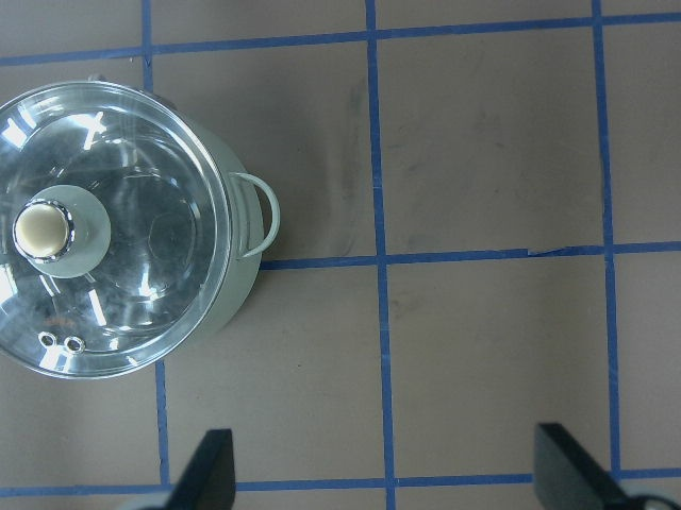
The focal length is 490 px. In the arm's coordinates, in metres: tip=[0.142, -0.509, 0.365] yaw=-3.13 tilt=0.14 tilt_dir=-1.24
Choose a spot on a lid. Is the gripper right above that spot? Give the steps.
Lid: at (138, 245)
Where the gripper would land: (371, 323)
Offset right in the image ≈ -0.205 m
Offset up in the image ≈ 0.080 m
Image right, in the arm's axes = (cos(yaw), sin(yaw)) = (cos(-3.13), sin(-3.13)) = (-1.000, -0.012)
Image up, in the arm's axes = (-sin(yaw), cos(yaw)) = (0.012, -1.000)
Move = offset right × image right + offset up × image up = -0.205 × (-1.000, -0.012) + 0.080 × (0.012, -1.000) = (0.206, -0.078) m
Goal = tip + move = (0.142, -0.509) + (0.206, -0.078) = (0.348, -0.587) m
Length of the move = √(0.206² + (-0.078)²) = 0.220 m
Lined up (within 0.02 m)? 0.220 ≥ 0.02, so no
